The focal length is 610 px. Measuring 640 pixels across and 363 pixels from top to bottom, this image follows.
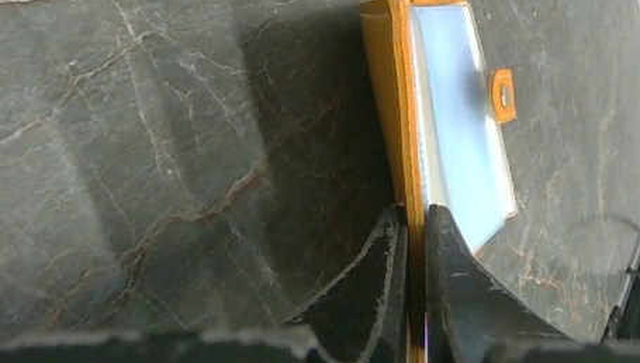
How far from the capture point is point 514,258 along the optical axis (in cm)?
28.3

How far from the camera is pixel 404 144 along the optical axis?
0.128 meters

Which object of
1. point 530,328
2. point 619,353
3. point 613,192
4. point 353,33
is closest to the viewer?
point 619,353

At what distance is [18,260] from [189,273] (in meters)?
0.035

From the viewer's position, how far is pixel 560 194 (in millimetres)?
345

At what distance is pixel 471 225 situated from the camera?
225 millimetres

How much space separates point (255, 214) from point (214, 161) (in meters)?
0.018

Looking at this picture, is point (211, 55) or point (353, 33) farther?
point (353, 33)

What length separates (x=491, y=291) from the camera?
0.294 ft

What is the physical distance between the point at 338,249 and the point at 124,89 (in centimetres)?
7.8

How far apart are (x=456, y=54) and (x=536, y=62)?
5.44 inches

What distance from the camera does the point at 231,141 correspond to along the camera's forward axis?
0.506ft

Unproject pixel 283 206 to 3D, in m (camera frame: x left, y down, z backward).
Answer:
(0.009, 0.006, -0.166)

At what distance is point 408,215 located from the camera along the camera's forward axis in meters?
0.129

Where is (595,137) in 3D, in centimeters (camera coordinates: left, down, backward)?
(-20.2, -3.2, -41.9)

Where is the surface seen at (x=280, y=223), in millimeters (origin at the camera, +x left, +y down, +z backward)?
(10, 11, -165)

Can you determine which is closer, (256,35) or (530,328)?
(530,328)

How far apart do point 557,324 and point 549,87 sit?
138mm

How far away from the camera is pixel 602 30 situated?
477mm

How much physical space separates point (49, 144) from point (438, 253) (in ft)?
0.243

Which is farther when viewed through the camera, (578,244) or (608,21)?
(608,21)

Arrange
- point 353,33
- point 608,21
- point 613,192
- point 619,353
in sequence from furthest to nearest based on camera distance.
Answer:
point 608,21, point 613,192, point 353,33, point 619,353

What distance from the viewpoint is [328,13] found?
0.617 ft
